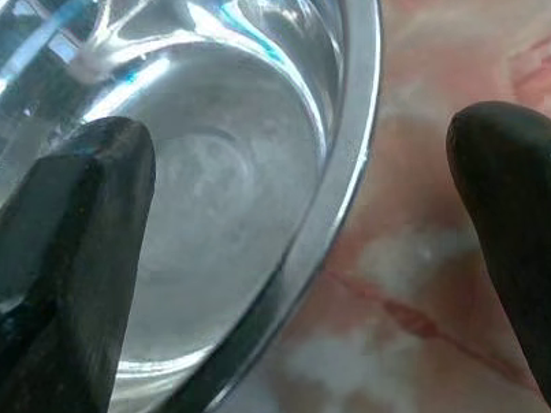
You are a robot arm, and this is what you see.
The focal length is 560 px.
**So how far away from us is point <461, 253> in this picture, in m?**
0.11 m.

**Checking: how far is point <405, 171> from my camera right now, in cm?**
12 cm.

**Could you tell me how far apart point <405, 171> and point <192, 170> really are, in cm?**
6 cm.

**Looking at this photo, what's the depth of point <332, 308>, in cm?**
12 cm.

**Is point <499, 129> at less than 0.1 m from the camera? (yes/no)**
Yes.

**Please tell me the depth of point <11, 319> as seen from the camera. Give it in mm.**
57 mm.

